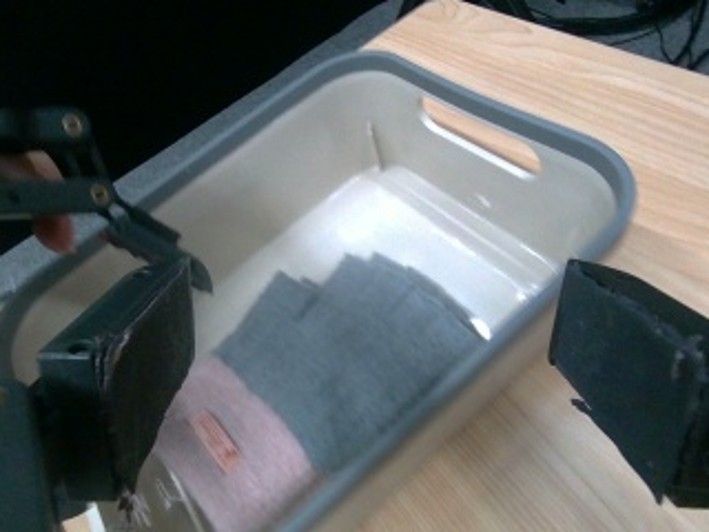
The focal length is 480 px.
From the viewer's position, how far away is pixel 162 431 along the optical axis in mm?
220

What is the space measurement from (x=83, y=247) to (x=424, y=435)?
0.202 metres

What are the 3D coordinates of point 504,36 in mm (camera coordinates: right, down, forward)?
(124, -191, 408)

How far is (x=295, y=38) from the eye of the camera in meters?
1.483

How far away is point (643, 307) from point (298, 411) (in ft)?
0.576

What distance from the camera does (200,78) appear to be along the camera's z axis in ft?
4.426

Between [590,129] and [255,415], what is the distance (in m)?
0.280

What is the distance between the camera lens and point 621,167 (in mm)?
195

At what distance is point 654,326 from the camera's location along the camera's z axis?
73 millimetres

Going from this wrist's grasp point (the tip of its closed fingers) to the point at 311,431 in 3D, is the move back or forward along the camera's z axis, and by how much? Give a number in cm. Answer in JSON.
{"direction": "forward", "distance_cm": 10.7}

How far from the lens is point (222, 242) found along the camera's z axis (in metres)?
0.310

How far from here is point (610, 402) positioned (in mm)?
84

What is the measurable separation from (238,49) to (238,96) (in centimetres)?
13.7

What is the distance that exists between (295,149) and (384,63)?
0.245 ft

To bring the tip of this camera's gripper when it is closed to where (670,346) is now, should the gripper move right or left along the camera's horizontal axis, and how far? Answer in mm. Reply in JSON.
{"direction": "right", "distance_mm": 43}

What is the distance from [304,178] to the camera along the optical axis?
1.066ft

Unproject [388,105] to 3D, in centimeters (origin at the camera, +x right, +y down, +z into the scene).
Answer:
(2.1, -10.0, 30.1)

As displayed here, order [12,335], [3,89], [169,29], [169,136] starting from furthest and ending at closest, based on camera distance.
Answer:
1. [169,136]
2. [169,29]
3. [3,89]
4. [12,335]

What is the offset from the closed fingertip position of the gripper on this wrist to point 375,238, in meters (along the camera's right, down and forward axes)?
(0.011, -0.025, 0.204)

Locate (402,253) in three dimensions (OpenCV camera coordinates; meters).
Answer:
(0.029, -0.008, 0.304)

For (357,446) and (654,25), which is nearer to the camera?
(357,446)

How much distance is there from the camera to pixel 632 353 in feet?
0.256

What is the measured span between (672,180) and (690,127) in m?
0.047

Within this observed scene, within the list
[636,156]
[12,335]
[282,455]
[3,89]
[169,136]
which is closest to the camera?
[282,455]

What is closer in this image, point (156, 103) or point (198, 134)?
point (156, 103)

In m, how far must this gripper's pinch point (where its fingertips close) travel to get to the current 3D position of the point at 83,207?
0.100

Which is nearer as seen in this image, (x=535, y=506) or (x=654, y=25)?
(x=535, y=506)
